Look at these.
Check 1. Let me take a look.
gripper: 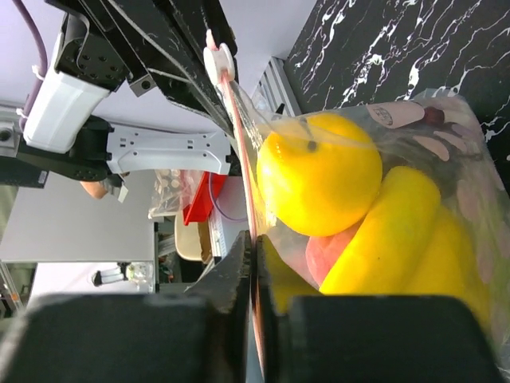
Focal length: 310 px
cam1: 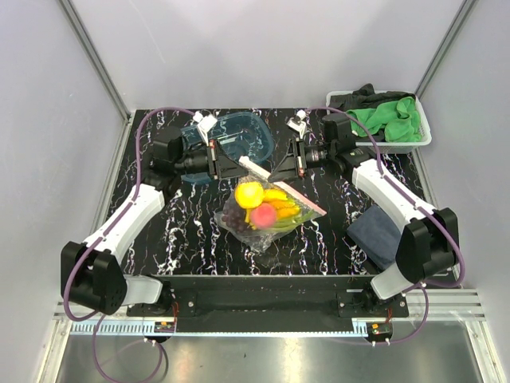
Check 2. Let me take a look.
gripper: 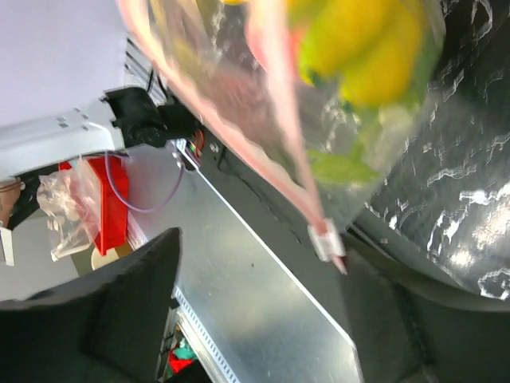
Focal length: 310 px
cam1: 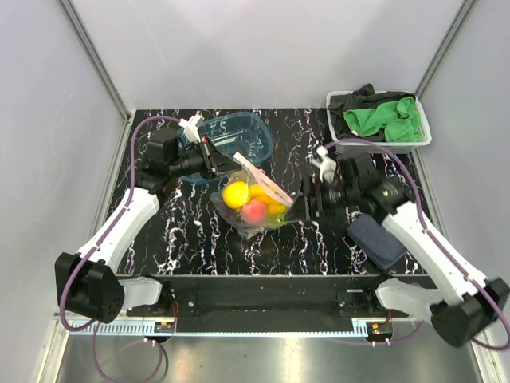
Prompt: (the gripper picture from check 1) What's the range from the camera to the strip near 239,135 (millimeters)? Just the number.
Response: 146

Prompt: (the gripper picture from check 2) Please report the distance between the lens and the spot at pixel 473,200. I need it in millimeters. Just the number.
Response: 282

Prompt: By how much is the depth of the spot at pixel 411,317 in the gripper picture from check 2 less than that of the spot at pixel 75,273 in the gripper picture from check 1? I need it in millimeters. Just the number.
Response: 2797

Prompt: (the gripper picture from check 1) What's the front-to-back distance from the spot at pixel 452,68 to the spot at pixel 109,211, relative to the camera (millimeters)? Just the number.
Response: 1972

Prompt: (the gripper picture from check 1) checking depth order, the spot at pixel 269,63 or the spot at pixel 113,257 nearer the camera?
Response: spot at pixel 269,63

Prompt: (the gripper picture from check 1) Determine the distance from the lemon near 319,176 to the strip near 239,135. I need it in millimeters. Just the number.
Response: 48

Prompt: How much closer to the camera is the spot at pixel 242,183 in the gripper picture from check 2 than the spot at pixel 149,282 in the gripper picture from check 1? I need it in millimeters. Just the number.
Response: 1826

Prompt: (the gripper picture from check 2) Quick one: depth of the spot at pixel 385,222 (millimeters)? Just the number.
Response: 351

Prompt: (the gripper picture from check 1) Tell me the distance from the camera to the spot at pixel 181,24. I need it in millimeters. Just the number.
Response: 156

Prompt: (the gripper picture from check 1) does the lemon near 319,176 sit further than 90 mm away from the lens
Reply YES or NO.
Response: YES

